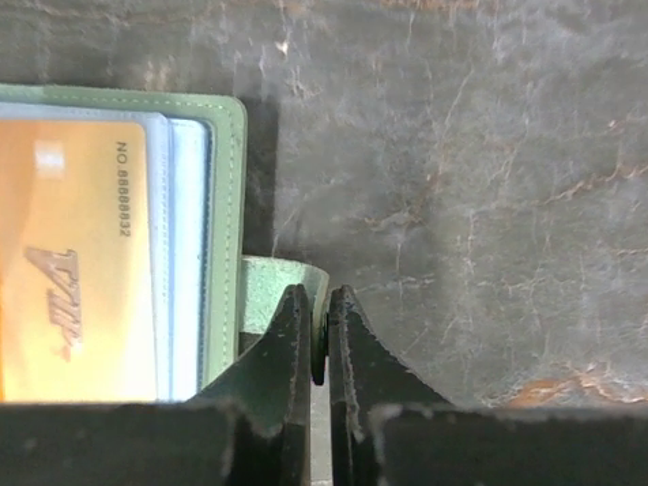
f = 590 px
Can you tell how far the spot at (564, 146) is from the camera? Use metres. Format: JSON
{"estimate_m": 0.160}
Looking at this photo, is the spot at (493, 259) or the spot at (199, 452) farther from where the picture was taken? Format: JSON
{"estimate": "spot at (493, 259)"}
How far is the spot at (162, 349) from where the picture was taken? Use metres. Format: JSON
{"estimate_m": 0.168}
The spot at (162, 64) from the spot at (403, 67), distance? Use metres. Format: JSON
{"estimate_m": 0.066}
For this image, determine the depth of the spot at (403, 67). Use metres. Format: JSON
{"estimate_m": 0.158}
Please tell me the depth of the spot at (599, 376) as seen from the camera. Use metres. Format: JSON
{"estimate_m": 0.173}
Is distance camera to the spot at (162, 64) smaller than 0.2 metres? Format: JSON
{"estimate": true}
